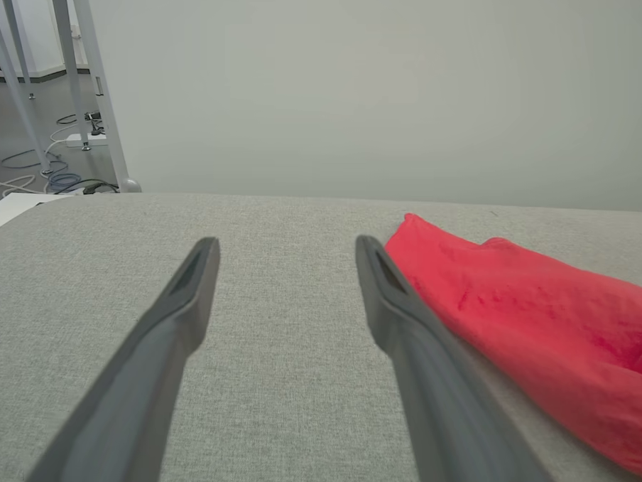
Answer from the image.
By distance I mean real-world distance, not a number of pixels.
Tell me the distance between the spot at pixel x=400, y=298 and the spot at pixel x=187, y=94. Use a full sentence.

A string stretched from the spot at pixel x=400, y=298 to the spot at pixel x=187, y=94 would measure 638 millimetres.

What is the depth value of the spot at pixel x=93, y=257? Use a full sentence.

Measured from the camera, the spot at pixel x=93, y=257 is 318 millimetres away.

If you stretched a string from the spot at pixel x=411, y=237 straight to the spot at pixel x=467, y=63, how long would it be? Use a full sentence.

The distance separating the spot at pixel x=411, y=237 and the spot at pixel x=467, y=63 is roughly 375 millimetres.

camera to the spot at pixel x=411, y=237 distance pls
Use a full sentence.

Looking through the camera, the spot at pixel x=411, y=237 is about 371 millimetres away.

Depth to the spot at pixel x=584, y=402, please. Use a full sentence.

In camera coordinates, the spot at pixel x=584, y=402 has a depth of 215 millimetres.

